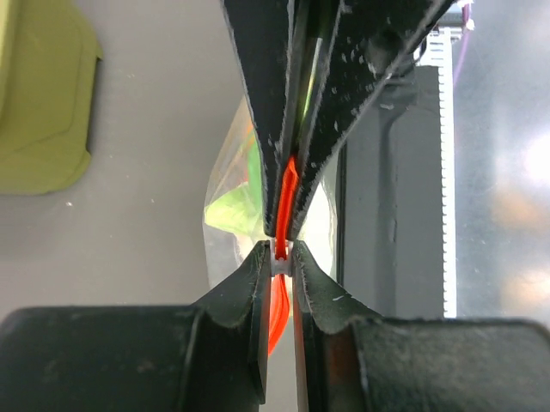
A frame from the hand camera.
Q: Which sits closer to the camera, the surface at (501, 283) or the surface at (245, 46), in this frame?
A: The surface at (245, 46).
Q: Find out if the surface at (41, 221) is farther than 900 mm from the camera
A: No.
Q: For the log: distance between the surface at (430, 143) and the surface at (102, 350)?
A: 428 mm.
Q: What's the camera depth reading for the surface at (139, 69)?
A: 433 mm.
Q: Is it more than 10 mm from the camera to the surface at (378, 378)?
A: Yes.
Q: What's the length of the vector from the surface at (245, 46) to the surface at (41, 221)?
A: 446 mm.
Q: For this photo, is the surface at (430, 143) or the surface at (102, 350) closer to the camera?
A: The surface at (102, 350).
